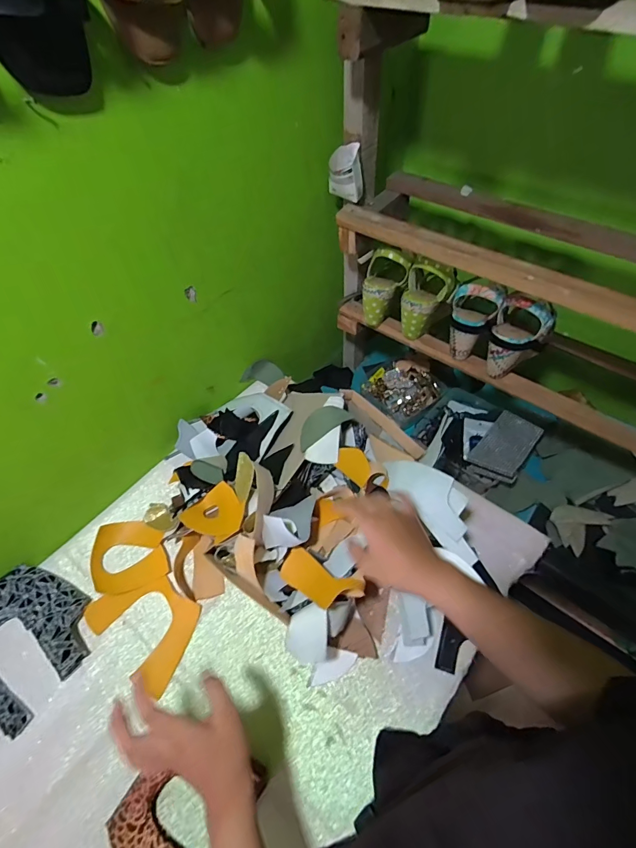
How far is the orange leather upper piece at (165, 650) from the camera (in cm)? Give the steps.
Opposite edges: (88, 605), (165, 691)
True size across the view ≈ 17.1 cm
Size in the image = √((165 − 88)² + (691 − 605)²) = 115 px
Focal length ≈ 400 px
Distance = focal length × true size / size in the image = 400 × 17.1 / 115 = 59.5 cm
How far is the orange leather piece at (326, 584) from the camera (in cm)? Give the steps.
Opposite edges: (285, 558), (360, 598)
True size across the view ≈ 10.8 cm
Size in the image = √((360 − 285)² + (598 − 558)²) = 85 px
Distance = focal length × true size / size in the image = 400 × 10.8 / 85 = 50.8 cm
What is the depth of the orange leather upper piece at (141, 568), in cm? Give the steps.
Opposite edges: (90, 564), (170, 564)
True size across the view ≈ 13.0 cm
Size in the image = 170 − 90 = 80 px
Distance = focal length × true size / size in the image = 400 × 13.0 / 80 = 65.0 cm
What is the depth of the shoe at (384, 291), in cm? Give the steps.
Opposite edges: (394, 249), (370, 327)
True size across the view ≈ 15.5 cm
Size in the image = √((394 − 370)² + (327 − 249)²) = 82 px
Distance = focal length × true size / size in the image = 400 × 15.5 / 82 = 75.6 cm
